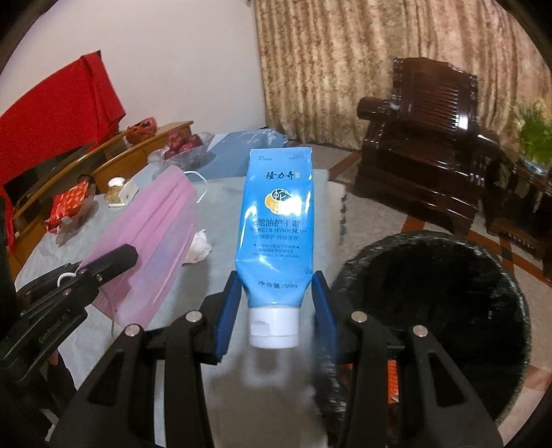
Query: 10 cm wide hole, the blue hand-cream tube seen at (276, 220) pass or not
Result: yes
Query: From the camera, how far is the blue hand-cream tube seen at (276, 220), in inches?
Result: approximately 5.1 in
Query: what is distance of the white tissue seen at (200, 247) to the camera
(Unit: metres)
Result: approximately 0.340 m
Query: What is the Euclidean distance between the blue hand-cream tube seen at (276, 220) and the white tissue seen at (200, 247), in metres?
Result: approximately 0.249 m
